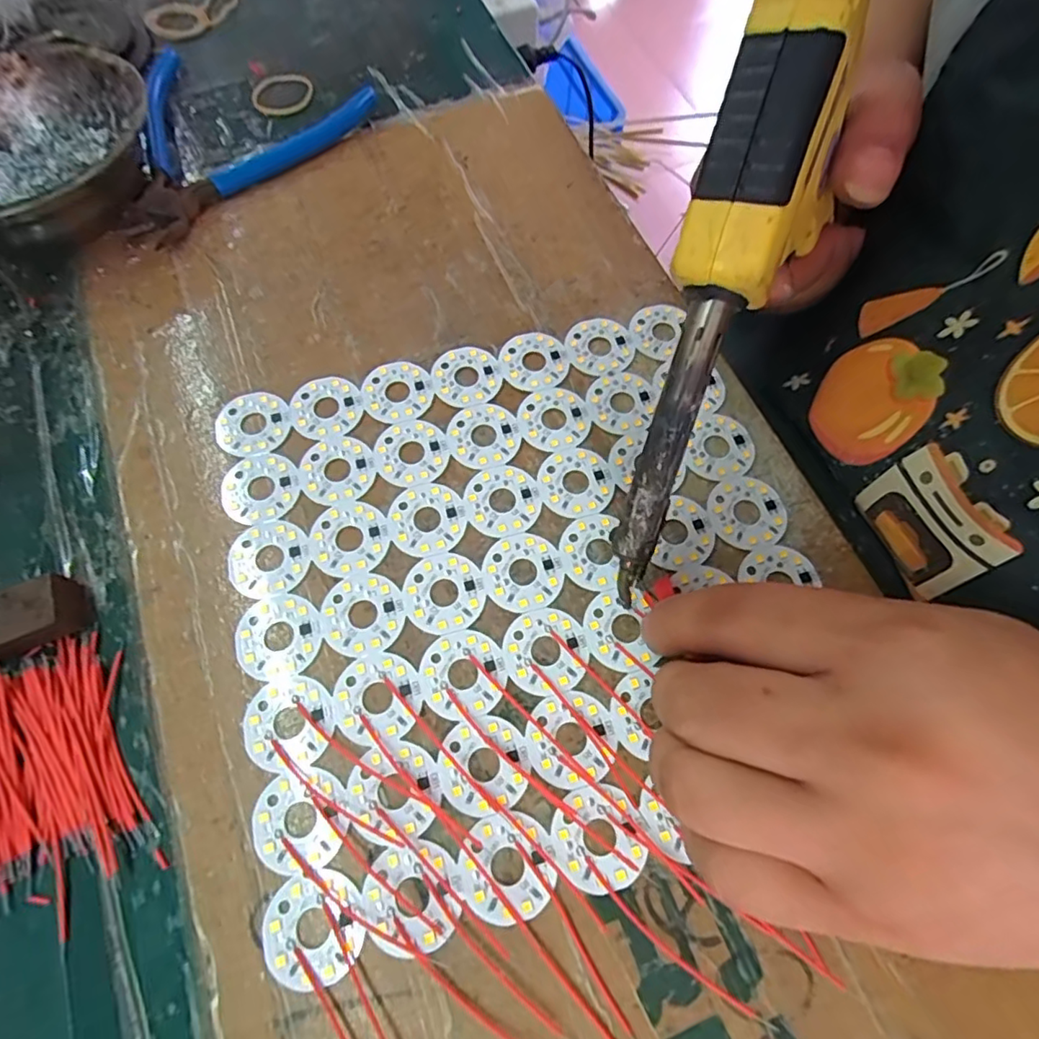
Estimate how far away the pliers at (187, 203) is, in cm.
30.3
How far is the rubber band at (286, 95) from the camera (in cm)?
32.2
